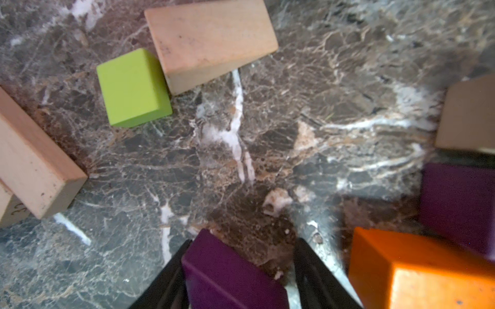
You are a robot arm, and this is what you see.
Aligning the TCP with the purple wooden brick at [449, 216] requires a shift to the right.
